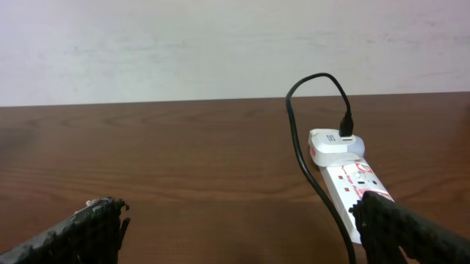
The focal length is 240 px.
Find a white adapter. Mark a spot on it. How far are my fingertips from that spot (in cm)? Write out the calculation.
Where the fingertips would meet: at (232, 218), depth ≈ 9.5 cm
White adapter: at (336, 151), depth ≈ 33.1 cm
Forward = object depth − fingertip depth = 33.1 − 9.5 = 23.6 cm
Right of the fingertips ≈ 14.5 cm
Down from the fingertips ≈ -0.6 cm
Distance = √(forward² + right² + down²) = √(23.6² + 14.5² + (-0.6)²) = 27.7 cm
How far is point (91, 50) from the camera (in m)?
0.583
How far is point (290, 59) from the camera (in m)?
0.566
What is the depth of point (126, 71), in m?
0.604
